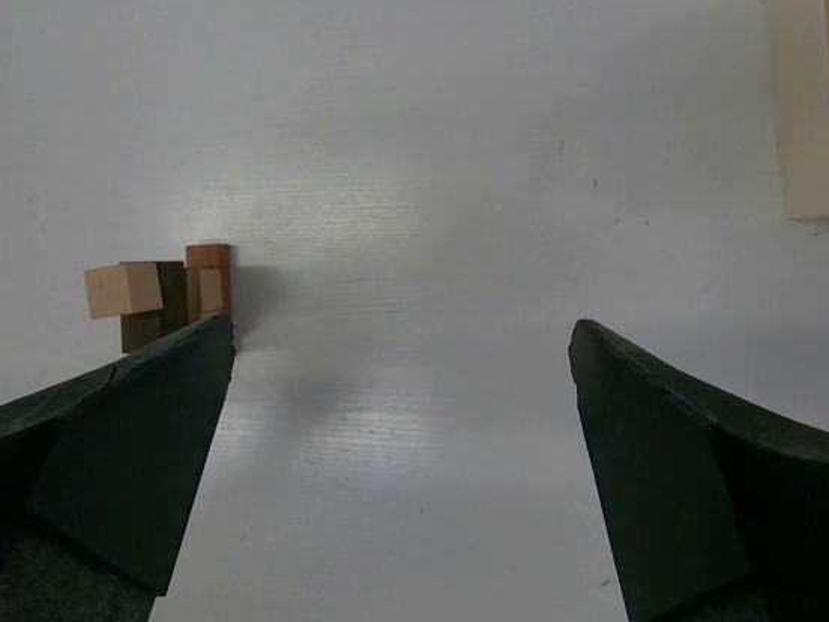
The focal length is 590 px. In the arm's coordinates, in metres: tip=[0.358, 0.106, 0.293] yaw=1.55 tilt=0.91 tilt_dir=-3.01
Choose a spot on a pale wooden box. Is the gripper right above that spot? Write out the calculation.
Pale wooden box: pixel (820, 57)
Going straight down, the gripper lands at: (494, 291)
Error right in the image ≈ 0.190 m
Error up in the image ≈ 0.136 m
Image right, in the arm's axes = (cos(yaw), sin(yaw)) = (cos(1.55), sin(1.55)) = (0.021, 1.000)
Image up, in the arm's axes = (-sin(yaw), cos(yaw)) = (-1.000, 0.021)
Move = error right × image right + error up × image up = 0.190 × (0.021, 1.000) + 0.136 × (-1.000, 0.021) = (-0.132, 0.193) m
New position = tip + move = (0.358, 0.106) + (-0.132, 0.193) = (0.226, 0.299) m
Length of the move = √((-0.132)² + 0.193²) = 0.234 m
Lined up (within 0.02 m)? 0.234 ≥ 0.02, so no
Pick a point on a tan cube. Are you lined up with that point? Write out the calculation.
Tan cube: pixel (119, 290)
Going straight down, the gripper lands at: (494, 291)
Error right in the image ≈ -0.209 m
Error up in the image ≈ 0.003 m
Image right, in the arm's axes = (cos(yaw), sin(yaw)) = (cos(1.55), sin(1.55)) = (0.021, 1.000)
Image up, in the arm's axes = (-sin(yaw), cos(yaw)) = (-1.000, 0.021)
Move = error right × image right + error up × image up = -0.209 × (0.021, 1.000) + 0.003 × (-1.000, 0.021) = (-0.007, -0.209) m
New position = tip + move = (0.358, 0.106) + (-0.007, -0.209) = (0.351, -0.103) m
Length of the move = √((-0.007)² + (-0.209)²) = 0.209 m
Lined up (within 0.02 m)? 0.209 ≥ 0.02, so no
